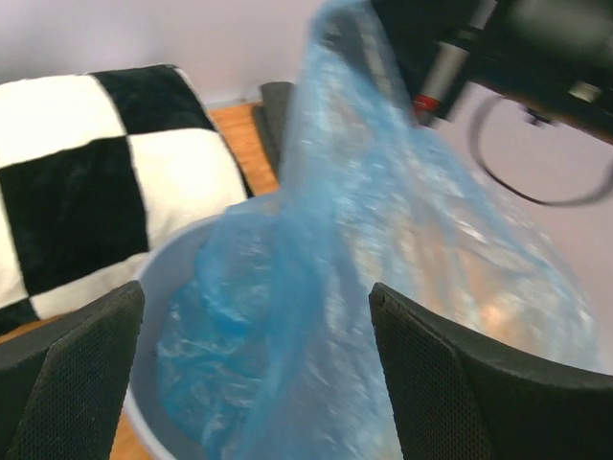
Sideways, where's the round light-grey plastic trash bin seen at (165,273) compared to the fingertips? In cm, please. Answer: Left by 8.2 centimetres.
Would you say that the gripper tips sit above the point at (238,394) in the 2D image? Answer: Yes.
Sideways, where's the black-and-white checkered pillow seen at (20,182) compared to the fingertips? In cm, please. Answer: Left by 25.8 centimetres.
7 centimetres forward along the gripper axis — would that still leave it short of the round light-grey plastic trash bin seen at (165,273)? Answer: Yes.
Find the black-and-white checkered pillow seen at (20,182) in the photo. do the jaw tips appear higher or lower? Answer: Lower.
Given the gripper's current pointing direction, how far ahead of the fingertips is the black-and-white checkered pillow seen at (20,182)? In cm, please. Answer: 24.1 centimetres.
